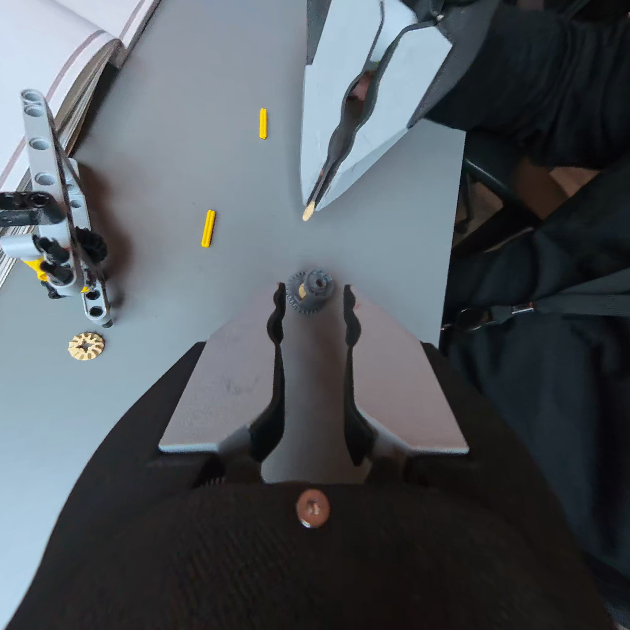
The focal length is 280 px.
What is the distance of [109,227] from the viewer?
0.15m

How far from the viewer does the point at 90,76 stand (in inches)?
5.65

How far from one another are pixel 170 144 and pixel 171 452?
179 mm

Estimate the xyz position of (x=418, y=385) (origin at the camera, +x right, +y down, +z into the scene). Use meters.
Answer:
(0.029, 0.020, 0.078)

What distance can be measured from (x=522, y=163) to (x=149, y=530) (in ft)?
1.70

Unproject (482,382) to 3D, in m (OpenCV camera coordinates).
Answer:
(0.156, 0.063, 0.259)

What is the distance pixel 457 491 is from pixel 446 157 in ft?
1.07

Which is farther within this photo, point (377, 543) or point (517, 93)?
point (517, 93)

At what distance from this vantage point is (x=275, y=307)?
111 mm

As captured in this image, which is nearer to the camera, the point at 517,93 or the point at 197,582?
the point at 197,582

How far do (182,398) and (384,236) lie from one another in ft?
0.65

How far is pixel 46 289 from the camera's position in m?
0.13

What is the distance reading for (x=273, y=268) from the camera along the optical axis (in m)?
0.18

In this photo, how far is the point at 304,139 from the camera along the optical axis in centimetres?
14.9

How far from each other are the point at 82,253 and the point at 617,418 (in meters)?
0.34

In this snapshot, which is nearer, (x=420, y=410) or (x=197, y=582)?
(x=197, y=582)

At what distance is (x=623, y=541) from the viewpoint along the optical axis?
0.643 ft

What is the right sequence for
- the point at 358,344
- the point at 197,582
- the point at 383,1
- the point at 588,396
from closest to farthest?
1. the point at 197,582
2. the point at 358,344
3. the point at 383,1
4. the point at 588,396

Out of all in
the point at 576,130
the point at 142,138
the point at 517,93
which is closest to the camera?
the point at 142,138

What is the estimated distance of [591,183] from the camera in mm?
276

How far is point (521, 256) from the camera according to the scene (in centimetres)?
28.6

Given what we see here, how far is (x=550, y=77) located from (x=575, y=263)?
0.20m

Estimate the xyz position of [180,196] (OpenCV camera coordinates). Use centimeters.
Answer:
(-7.9, -7.0, 16.5)
